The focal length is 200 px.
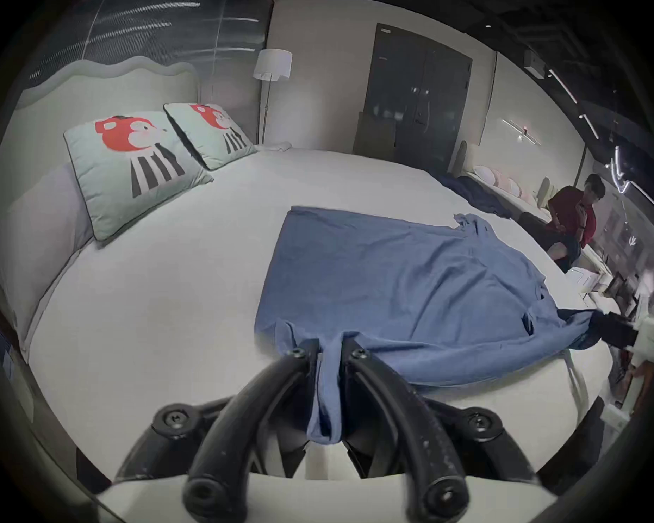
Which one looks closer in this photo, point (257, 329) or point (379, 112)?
point (257, 329)

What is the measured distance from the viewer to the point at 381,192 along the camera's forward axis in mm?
606

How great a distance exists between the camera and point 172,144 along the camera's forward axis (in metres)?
0.412

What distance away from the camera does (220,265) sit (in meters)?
0.276

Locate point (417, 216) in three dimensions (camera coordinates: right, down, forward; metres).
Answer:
(0.242, -0.120, 0.494)

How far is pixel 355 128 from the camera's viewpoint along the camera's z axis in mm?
2246

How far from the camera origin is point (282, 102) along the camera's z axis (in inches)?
78.44

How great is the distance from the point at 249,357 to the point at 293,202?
37.4 centimetres

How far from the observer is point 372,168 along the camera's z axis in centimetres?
87.5

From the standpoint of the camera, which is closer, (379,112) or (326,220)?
(326,220)

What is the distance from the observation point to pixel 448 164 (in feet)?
8.126

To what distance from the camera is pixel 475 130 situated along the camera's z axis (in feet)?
6.684

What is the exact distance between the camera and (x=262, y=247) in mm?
318

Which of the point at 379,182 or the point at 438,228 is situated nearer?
the point at 438,228

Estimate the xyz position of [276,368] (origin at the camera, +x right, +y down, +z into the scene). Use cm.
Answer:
(-2.1, 4.6, 7.7)

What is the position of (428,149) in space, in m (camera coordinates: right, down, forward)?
(1.462, -1.615, 2.380)

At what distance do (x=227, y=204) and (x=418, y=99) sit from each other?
292.1cm

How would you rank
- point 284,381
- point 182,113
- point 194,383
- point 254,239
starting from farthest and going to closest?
point 182,113 > point 254,239 > point 194,383 > point 284,381

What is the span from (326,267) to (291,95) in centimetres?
272.4

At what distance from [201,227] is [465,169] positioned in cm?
320.0

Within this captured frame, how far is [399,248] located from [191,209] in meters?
0.470

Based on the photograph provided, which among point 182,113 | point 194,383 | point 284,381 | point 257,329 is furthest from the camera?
point 182,113

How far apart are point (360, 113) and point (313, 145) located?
1001mm
